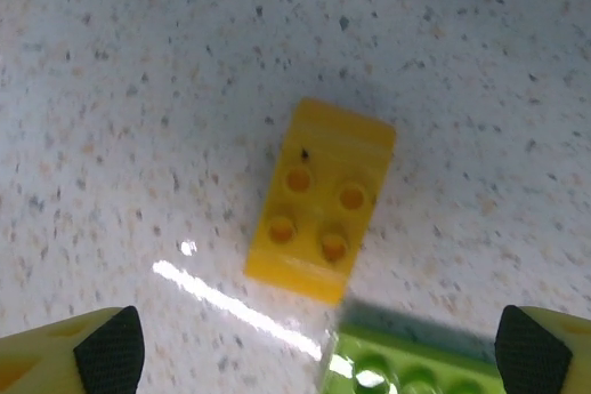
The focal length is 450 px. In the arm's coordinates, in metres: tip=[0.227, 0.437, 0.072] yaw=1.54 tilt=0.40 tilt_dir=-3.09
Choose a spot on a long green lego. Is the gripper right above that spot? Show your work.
Long green lego: pixel (420, 388)
Where the gripper would land: (323, 275)
Offset right in the picture ~ 0.031 m
Offset up in the picture ~ -0.042 m
Picture right, in the arm's axes = (cos(yaw), sin(yaw)) = (cos(1.54), sin(1.54)) = (0.031, 1.000)
Picture up, in the arm's axes = (-sin(yaw), cos(yaw)) = (-1.000, 0.031)
Move = offset right * picture right + offset up * picture up = 0.031 * (0.031, 1.000) + (-0.042) * (-1.000, 0.031) = (0.043, 0.030) m
Goal = tip + move = (0.227, 0.437) + (0.043, 0.030) = (0.270, 0.467) m
Length of the move = sqrt(0.043**2 + 0.030**2) = 0.052 m
Lined up (within 0.02 m)? 0.052 >= 0.02, so no
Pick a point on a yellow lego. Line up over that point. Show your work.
Yellow lego: pixel (322, 198)
Where the gripper would land: (323, 275)
Offset right in the picture ~ -0.001 m
Offset up in the picture ~ 0.023 m
Picture right, in the arm's axes = (cos(yaw), sin(yaw)) = (cos(1.54), sin(1.54)) = (0.031, 1.000)
Picture up, in the arm's axes = (-sin(yaw), cos(yaw)) = (-1.000, 0.031)
Move = offset right * picture right + offset up * picture up = -0.001 * (0.031, 1.000) + 0.023 * (-1.000, 0.031) = (-0.023, 0.000) m
Goal = tip + move = (0.227, 0.437) + (-0.023, 0.000) = (0.204, 0.437) m
Length of the move = sqrt((-0.023)**2 + 0.000**2) = 0.023 m
Already lined up (within 0.02 m)? 0.023 >= 0.02, so no
